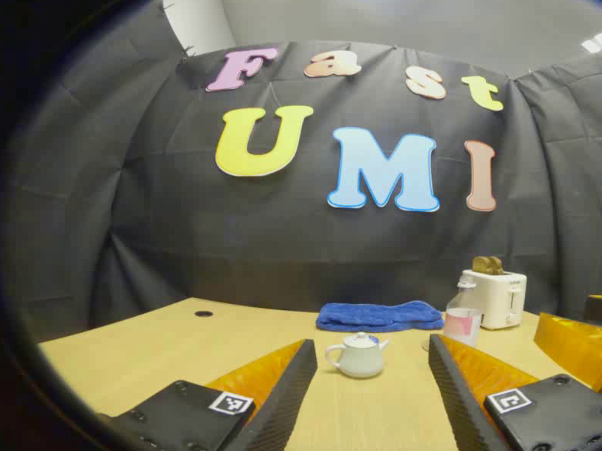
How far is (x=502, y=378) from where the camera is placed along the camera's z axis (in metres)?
0.06

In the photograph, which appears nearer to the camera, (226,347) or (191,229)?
(226,347)

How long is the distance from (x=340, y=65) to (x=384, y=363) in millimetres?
1250

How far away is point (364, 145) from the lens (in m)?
0.81

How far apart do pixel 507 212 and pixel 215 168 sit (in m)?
1.14

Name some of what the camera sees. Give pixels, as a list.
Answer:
- wooden table [133, 350]

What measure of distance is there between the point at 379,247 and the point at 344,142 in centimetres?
44.5

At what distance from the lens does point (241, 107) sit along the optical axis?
91.6 cm

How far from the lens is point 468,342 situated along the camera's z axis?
278 millimetres

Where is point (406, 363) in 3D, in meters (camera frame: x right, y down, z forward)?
(0.187, 0.311, 0.375)

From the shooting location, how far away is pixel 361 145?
2.659 ft

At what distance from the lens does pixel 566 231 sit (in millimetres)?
482

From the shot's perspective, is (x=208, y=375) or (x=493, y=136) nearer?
(x=208, y=375)

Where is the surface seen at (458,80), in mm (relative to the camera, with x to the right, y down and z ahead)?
(678, -828, 796)

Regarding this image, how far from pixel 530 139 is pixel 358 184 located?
0.86 m

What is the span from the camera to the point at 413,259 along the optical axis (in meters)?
0.74

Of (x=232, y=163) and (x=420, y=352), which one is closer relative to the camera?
(x=420, y=352)

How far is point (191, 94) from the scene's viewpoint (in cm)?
98.3
